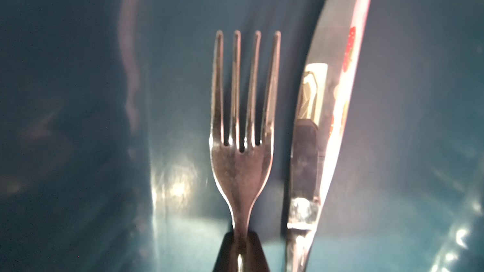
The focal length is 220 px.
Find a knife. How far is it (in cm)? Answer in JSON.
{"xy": [327, 80], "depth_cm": 7.2}
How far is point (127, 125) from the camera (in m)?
0.080
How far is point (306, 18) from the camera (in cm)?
7.0
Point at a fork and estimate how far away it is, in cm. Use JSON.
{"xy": [241, 164], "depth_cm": 8.2}
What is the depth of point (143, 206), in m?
0.093
